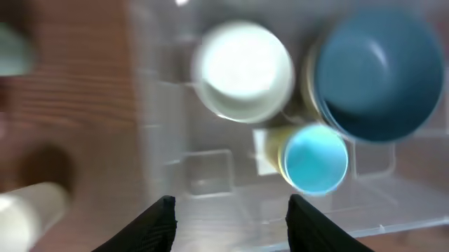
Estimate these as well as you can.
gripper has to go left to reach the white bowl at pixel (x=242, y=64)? no
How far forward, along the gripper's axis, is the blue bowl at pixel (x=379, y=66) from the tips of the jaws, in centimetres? around 27 cm
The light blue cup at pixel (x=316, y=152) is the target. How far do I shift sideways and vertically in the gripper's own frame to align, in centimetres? 12 cm right; 9 cm down
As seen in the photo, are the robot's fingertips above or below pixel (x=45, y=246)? above
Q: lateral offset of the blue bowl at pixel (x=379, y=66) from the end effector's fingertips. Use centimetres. 23 cm right
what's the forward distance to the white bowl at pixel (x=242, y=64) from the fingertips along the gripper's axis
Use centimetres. around 26 cm
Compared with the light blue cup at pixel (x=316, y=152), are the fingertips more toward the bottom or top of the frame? bottom
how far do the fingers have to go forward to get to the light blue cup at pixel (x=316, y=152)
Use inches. around 7 in
